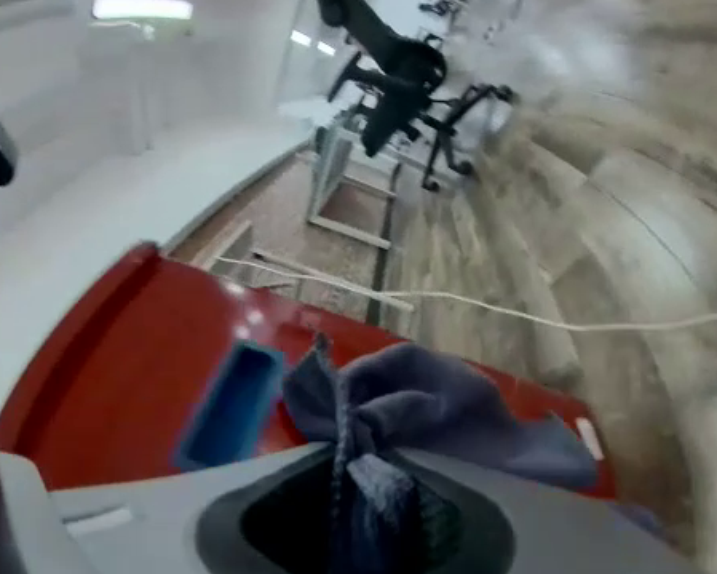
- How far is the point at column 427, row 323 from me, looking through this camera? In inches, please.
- Roughly 33.4in.
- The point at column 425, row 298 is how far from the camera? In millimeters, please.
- Maybe 956mm.
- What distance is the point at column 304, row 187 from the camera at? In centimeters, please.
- 248.5cm or so.
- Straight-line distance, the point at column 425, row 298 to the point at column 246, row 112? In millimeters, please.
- Straight line: 4109mm.
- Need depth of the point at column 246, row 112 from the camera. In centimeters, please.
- It's roughly 323.9cm from the lens.
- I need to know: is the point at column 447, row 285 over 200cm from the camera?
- No
